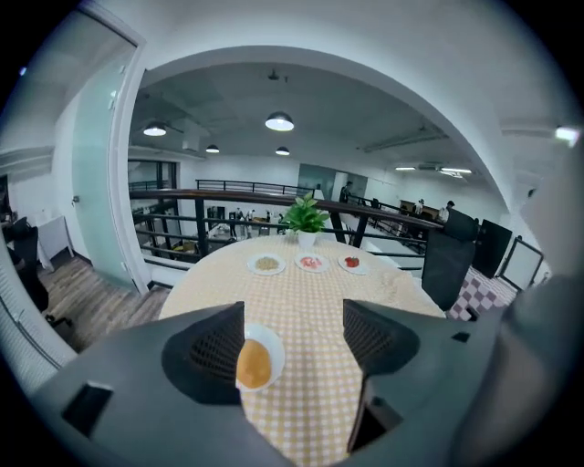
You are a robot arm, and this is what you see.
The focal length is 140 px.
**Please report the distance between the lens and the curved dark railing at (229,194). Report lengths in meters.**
0.961 meters.

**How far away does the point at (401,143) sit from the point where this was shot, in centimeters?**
350.4 centimeters.

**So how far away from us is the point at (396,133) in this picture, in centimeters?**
331.5 centimeters.

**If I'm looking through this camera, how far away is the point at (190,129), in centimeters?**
285.4 centimeters.

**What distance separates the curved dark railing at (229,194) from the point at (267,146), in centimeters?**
577.3 centimeters.

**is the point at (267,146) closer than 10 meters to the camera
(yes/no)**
Yes.

